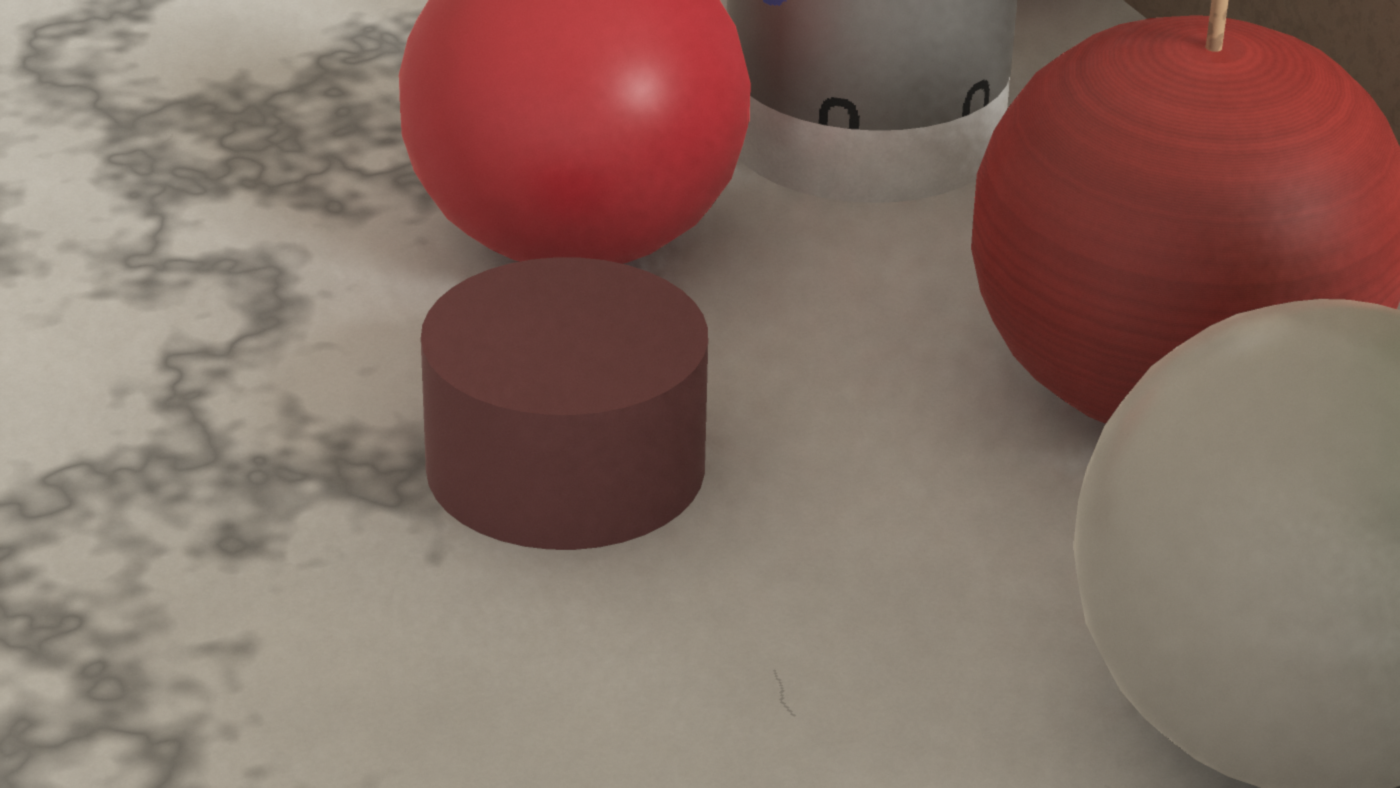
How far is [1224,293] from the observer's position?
44.2cm

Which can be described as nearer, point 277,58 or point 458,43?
point 458,43

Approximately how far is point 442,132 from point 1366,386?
0.177 meters

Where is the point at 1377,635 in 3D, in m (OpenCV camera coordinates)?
(0.084, 0.030, 0.371)

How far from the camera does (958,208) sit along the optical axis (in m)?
0.540

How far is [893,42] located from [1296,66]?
8.9 cm

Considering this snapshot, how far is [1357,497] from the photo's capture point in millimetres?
370

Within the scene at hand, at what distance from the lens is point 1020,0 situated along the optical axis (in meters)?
0.609

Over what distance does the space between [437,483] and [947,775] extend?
0.318 ft

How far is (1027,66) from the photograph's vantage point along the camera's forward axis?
1.922 ft

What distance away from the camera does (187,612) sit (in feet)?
1.443

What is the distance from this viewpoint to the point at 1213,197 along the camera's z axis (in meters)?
0.440

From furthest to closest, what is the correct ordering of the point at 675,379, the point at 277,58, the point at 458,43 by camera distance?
the point at 277,58 → the point at 458,43 → the point at 675,379

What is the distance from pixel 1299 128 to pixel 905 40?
0.097 meters

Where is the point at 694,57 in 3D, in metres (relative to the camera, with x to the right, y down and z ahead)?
(-0.001, -0.056, 0.493)

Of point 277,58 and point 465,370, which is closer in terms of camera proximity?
point 465,370

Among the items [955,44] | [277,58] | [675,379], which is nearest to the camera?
[675,379]

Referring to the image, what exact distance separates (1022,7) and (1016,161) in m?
0.155

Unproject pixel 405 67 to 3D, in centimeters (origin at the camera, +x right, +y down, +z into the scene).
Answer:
(-5.0, -5.5, 50.4)

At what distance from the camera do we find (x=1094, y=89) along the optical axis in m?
0.454

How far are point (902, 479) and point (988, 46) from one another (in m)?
0.100

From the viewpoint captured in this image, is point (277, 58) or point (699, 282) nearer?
point (699, 282)

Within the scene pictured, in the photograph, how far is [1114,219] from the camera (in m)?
0.444
